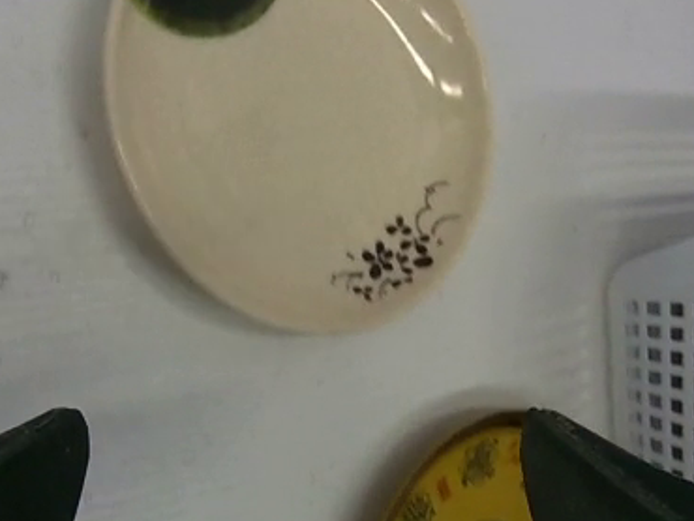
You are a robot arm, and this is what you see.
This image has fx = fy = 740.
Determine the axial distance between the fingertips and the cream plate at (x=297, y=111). Around 13.5 centimeters to go.
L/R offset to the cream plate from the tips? It comes to 0.5 centimeters left.
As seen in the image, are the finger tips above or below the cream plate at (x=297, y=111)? In the image, the finger tips are below the cream plate at (x=297, y=111).
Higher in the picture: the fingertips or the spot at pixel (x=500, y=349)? The spot at pixel (x=500, y=349) is higher in the picture.
